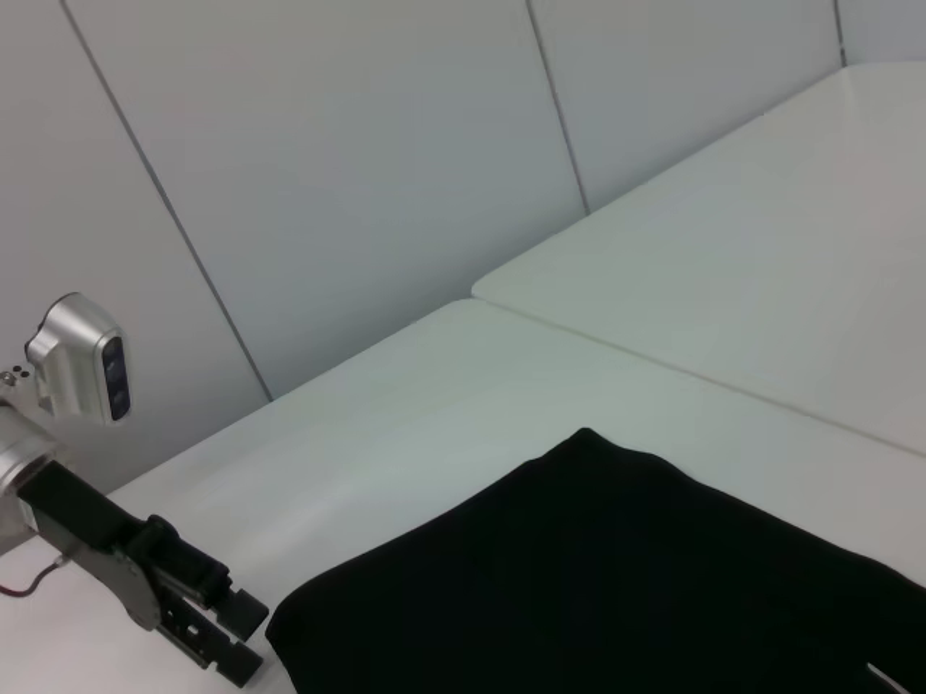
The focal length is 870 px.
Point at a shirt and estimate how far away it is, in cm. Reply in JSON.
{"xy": [609, 579], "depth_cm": 44.6}
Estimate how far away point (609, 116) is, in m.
0.922
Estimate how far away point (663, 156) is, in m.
0.968
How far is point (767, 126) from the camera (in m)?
0.964
